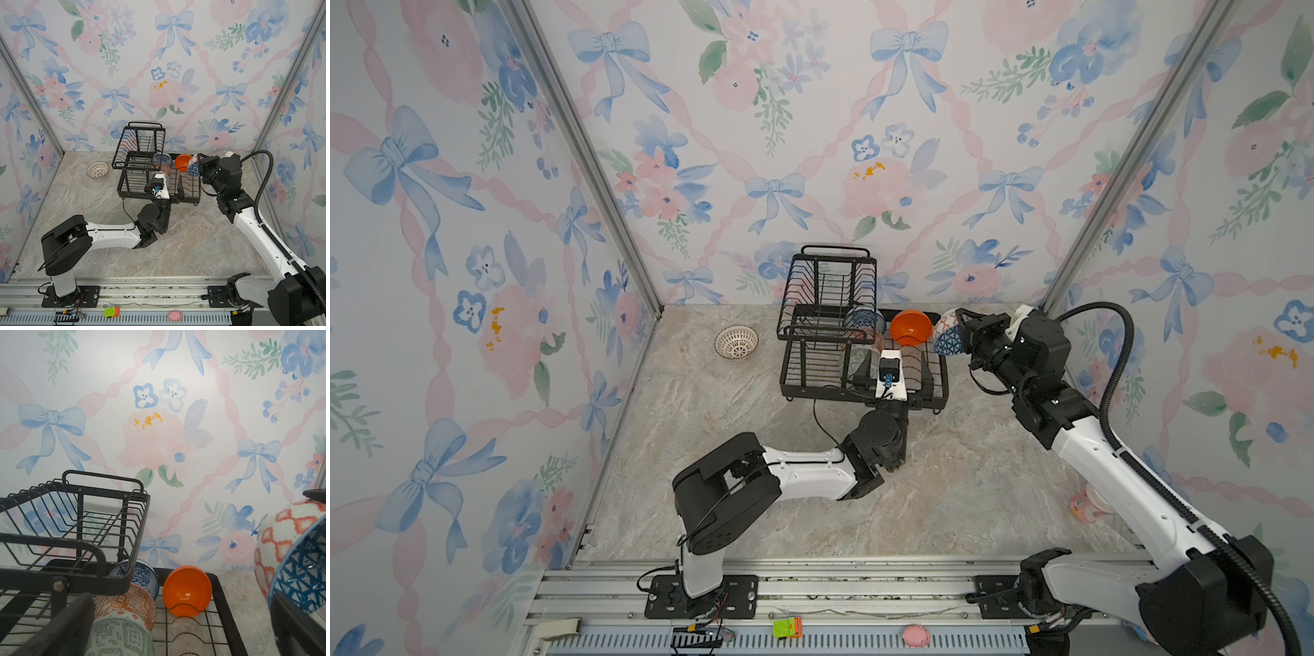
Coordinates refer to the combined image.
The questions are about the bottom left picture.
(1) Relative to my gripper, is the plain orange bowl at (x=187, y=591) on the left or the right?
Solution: right
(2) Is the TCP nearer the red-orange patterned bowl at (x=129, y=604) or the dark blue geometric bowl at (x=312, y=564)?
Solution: the dark blue geometric bowl
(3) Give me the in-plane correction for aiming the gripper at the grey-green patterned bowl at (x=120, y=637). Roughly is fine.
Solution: left: 10 centimeters, down: 25 centimeters
